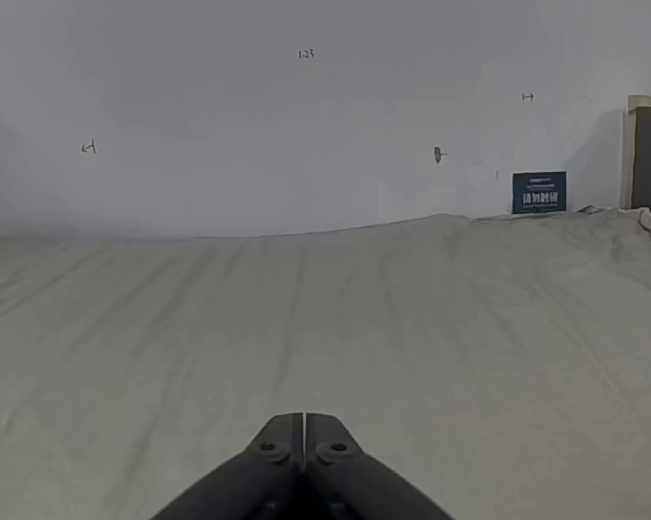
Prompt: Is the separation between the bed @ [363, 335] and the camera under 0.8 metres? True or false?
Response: true

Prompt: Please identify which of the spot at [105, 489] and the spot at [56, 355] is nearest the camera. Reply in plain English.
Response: Of the spot at [56, 355] and the spot at [105, 489], the one nearer the lens is the spot at [105, 489].

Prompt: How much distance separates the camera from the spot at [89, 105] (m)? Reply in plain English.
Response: The estimated depth of the spot at [89, 105] from the camera is 1.129 metres.

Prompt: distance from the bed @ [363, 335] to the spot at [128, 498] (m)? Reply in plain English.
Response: The estimated distance from the spot at [128, 498] to the bed @ [363, 335] is 0.365 metres.

